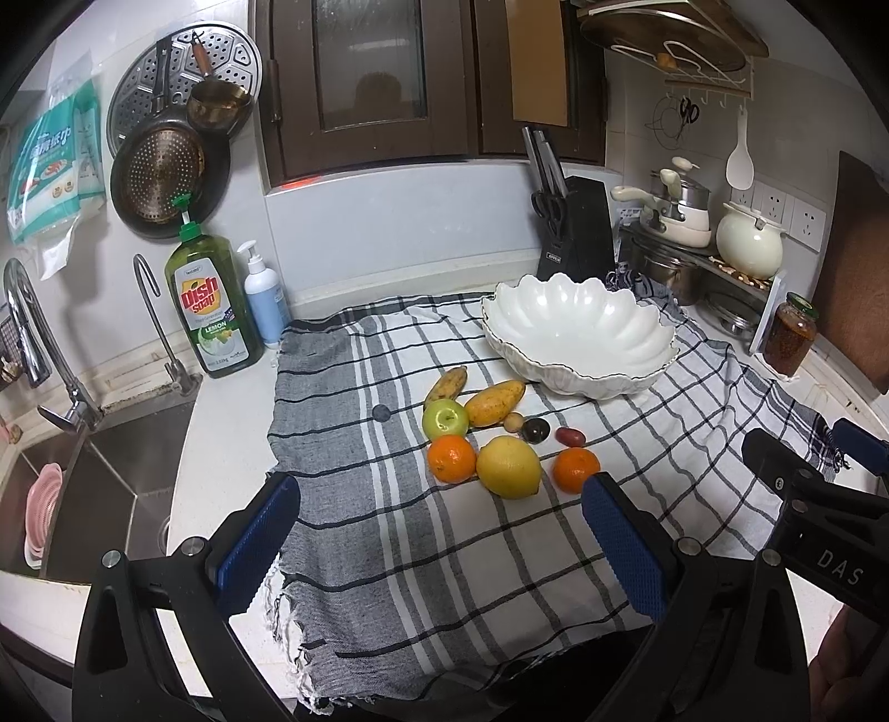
The breadth of the yellow mango located at 495,401 is about four centimetres.
Checking the grey-and-white checked cloth located at 445,583 against the green apple located at 445,418, the farther from the camera turns out to be the green apple.
Between the browning banana located at 446,384 and the big yellow lemon located at 509,467, the nearer to the camera turns out to be the big yellow lemon.
